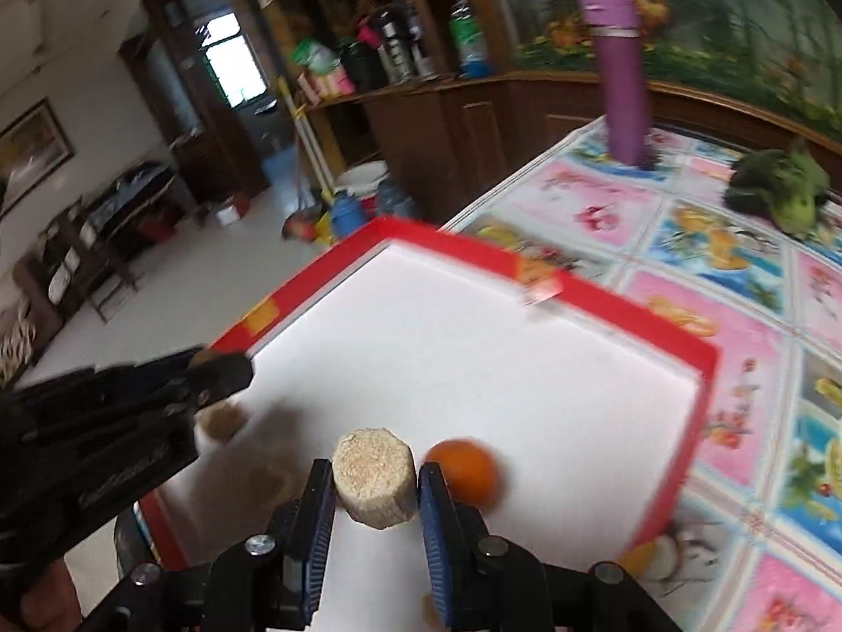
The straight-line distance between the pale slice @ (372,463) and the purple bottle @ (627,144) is 0.44 m.
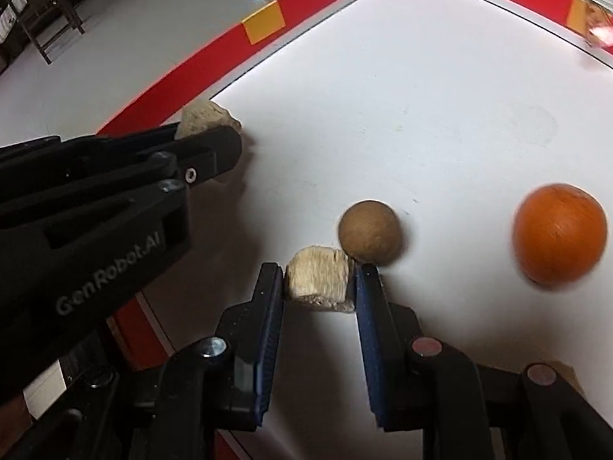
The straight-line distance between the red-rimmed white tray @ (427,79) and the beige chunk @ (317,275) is 0.11 m.
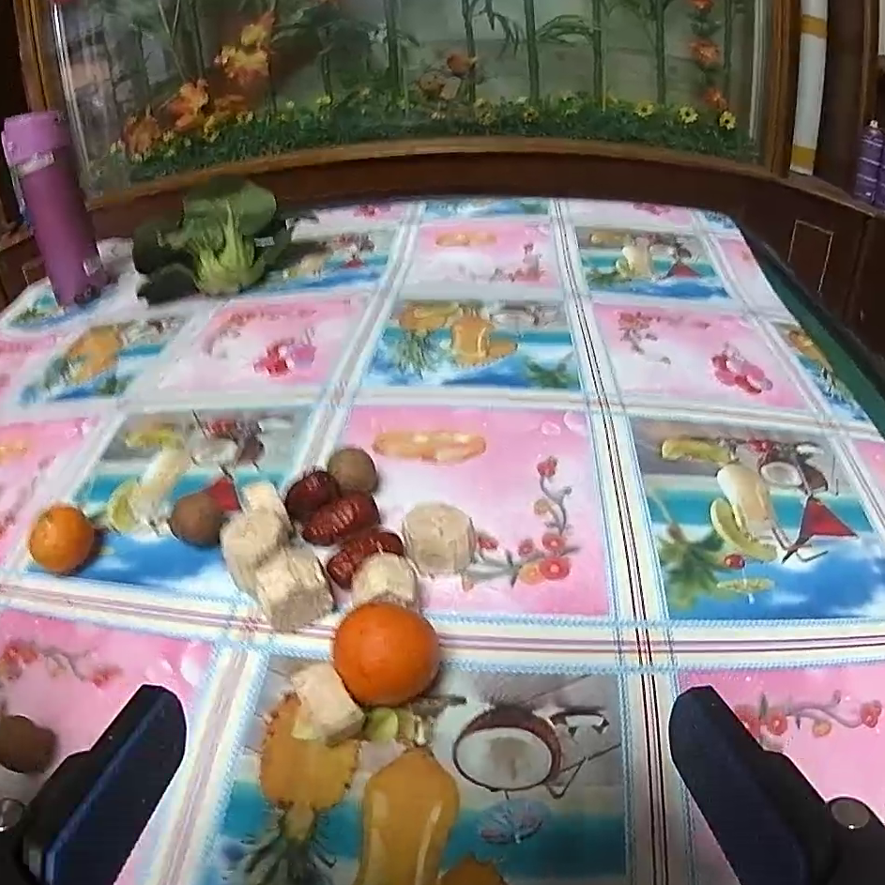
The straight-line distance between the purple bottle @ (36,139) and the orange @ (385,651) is 0.56 m.
